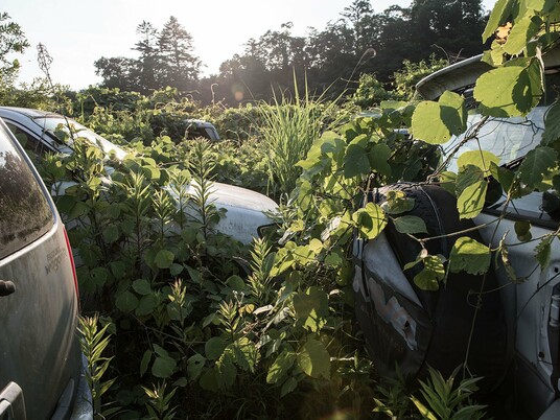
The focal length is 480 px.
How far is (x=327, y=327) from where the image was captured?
2.46 metres

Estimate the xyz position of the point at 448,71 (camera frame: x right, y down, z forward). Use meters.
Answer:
(0.83, -0.68, 2.37)

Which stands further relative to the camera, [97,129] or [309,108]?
[97,129]

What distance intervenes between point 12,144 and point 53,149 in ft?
6.67

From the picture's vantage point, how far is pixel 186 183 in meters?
3.27

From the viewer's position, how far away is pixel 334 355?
8.50 feet

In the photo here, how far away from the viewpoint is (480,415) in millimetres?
1424

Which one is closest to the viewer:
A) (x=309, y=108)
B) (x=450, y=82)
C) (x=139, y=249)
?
(x=450, y=82)

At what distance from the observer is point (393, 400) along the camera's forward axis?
1876 millimetres

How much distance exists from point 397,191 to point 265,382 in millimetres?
1241

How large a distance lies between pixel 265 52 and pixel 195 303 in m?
52.1

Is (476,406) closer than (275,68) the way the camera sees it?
Yes

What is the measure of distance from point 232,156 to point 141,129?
295 cm

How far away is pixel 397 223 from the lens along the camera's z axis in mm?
1817

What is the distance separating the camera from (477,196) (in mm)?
1564

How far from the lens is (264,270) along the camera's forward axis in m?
2.54

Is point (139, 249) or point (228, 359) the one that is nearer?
point (228, 359)

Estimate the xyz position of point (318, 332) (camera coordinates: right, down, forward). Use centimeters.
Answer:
(19, 60, 235)

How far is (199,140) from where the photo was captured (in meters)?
3.34

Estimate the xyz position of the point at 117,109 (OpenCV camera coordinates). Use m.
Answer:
(-5.06, -3.14, 14.97)

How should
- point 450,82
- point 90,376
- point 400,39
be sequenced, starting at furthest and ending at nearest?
point 400,39 → point 450,82 → point 90,376

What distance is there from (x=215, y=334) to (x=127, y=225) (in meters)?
0.87

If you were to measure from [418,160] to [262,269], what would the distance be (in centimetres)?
98
